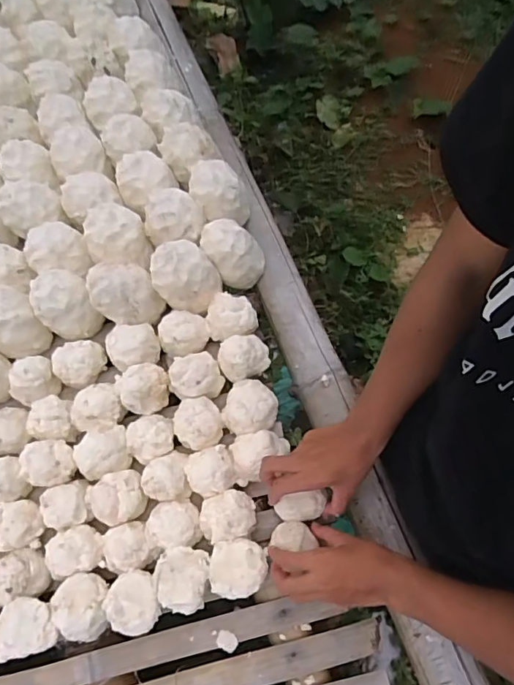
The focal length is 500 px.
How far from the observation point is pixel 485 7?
1642 millimetres

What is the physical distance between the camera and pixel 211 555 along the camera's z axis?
2.026ft

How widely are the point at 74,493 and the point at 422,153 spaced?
1360 millimetres

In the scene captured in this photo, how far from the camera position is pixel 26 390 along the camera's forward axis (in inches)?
28.26

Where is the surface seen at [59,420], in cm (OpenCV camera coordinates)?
(-26.7, 11.0, 69.6)

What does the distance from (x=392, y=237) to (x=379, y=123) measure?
35.4cm

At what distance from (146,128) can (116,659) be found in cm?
77.2

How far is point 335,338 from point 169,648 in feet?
3.185

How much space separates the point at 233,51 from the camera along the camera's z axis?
5.791ft

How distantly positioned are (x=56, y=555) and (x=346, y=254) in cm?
110.6

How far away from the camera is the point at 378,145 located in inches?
60.81

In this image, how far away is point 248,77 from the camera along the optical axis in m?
1.731

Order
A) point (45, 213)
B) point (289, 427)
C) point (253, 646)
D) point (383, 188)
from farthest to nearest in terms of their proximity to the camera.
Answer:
point (383, 188) > point (289, 427) > point (45, 213) > point (253, 646)

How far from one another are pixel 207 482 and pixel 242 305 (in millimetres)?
258

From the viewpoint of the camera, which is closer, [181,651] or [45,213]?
[181,651]

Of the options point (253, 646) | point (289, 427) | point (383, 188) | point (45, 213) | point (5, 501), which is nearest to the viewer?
point (253, 646)

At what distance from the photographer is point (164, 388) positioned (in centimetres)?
71.2

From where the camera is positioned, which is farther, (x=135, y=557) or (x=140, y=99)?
(x=140, y=99)

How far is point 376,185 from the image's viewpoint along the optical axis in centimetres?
152.5

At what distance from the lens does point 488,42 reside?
1.614 metres

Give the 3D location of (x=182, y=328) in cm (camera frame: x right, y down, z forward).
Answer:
(-10.4, -1.6, 72.7)

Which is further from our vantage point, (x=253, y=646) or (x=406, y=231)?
(x=406, y=231)

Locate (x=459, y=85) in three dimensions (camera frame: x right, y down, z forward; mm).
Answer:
(605, -754, 1549)
